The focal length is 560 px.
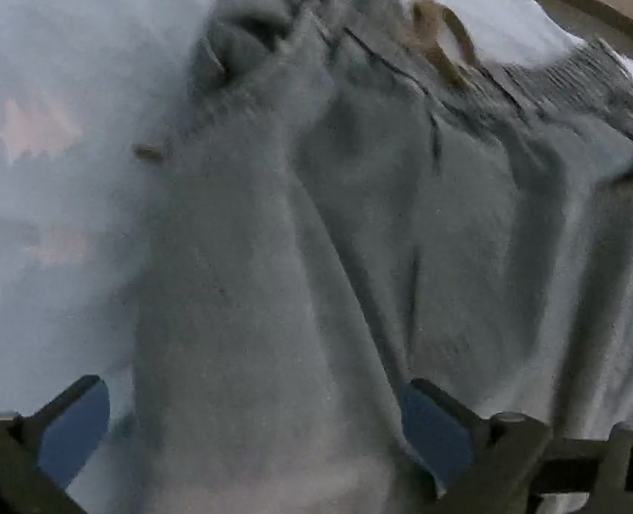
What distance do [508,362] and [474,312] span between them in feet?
0.118

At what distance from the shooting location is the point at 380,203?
0.865 ft

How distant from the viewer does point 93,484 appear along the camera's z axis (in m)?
0.238

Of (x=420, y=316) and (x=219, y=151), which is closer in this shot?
(x=219, y=151)

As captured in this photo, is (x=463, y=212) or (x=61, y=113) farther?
(x=463, y=212)

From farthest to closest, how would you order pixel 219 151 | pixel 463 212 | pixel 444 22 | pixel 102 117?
pixel 444 22 > pixel 463 212 > pixel 102 117 > pixel 219 151

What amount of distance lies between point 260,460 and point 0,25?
0.761ft

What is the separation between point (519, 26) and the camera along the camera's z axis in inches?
15.23

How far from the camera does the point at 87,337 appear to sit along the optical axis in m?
0.240

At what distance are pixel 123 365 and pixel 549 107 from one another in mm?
289

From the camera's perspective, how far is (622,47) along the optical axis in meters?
1.320

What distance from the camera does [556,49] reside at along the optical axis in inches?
15.58

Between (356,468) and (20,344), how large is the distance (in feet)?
0.578

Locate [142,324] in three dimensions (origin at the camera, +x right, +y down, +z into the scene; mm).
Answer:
(-66, 26, 208)

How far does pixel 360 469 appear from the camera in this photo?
277 mm

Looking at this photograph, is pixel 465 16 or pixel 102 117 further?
pixel 465 16

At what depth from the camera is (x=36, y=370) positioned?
233mm

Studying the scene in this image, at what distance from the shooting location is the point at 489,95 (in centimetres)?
31.2

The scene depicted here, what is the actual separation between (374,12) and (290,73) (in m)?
0.075

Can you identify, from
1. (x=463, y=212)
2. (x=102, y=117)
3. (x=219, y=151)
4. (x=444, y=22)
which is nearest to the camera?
(x=219, y=151)

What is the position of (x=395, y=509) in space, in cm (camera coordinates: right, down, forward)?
(4.8, 14.4, 29.8)

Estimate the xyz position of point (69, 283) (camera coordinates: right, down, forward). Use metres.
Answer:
(-0.110, 0.012, 0.235)

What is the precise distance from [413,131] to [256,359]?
128 mm
